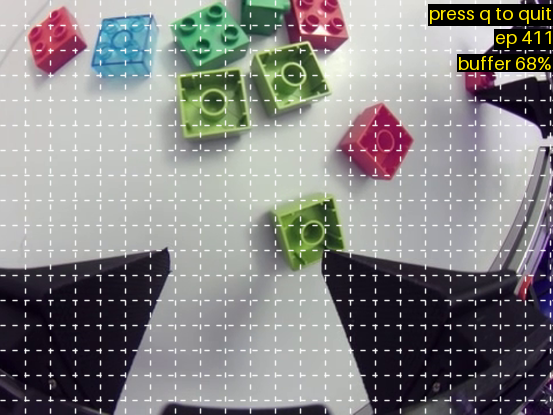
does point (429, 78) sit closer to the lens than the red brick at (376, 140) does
no
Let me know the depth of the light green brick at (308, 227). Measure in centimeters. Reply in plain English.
The depth at the light green brick at (308, 227) is 13.9 cm.
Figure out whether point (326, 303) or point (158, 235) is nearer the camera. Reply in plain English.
Of point (158, 235) and point (326, 303), the camera is closer to point (158, 235).
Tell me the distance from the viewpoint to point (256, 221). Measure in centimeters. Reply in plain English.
Point (256, 221) appears at a camera distance of 14.7 cm.
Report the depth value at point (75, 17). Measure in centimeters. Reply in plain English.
Point (75, 17) appears at a camera distance of 9.8 cm.
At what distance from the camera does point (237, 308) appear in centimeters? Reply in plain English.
Relative to the camera, point (237, 308) sits at a depth of 15.2 cm.
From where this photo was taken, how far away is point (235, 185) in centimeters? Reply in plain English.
The distance from the camera to point (235, 185) is 14.1 cm.
